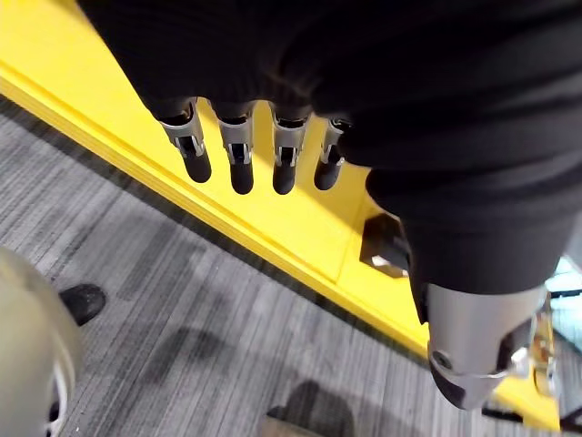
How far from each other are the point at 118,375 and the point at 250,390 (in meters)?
0.246

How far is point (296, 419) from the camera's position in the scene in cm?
60.3

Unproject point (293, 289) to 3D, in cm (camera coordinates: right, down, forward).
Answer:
(-1.1, 15.6, 69.0)

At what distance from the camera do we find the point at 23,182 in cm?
48.4

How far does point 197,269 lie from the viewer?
589 mm

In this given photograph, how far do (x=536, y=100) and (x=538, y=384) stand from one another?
3.322 ft

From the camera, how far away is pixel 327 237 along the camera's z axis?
0.512 m

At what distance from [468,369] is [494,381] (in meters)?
0.015

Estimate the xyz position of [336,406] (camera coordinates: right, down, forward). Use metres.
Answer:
(0.094, 0.427, 0.659)

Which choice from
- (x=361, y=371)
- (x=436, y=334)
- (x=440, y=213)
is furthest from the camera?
(x=361, y=371)

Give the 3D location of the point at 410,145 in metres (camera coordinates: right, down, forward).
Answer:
(0.023, -0.017, 0.056)

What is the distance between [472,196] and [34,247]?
2.083 feet

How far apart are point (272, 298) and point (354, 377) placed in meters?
0.303

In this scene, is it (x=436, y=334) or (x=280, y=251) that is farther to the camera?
(x=280, y=251)

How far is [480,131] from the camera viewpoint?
48 mm

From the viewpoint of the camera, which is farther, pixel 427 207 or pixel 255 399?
pixel 255 399

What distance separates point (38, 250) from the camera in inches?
18.42

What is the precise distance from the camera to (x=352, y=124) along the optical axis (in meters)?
0.065

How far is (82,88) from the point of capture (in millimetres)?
378

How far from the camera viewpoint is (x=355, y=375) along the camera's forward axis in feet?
2.333

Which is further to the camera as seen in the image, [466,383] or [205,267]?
[205,267]

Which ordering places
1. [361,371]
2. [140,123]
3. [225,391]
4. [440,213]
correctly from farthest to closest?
1. [361,371]
2. [225,391]
3. [140,123]
4. [440,213]

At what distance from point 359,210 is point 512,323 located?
49.5 centimetres
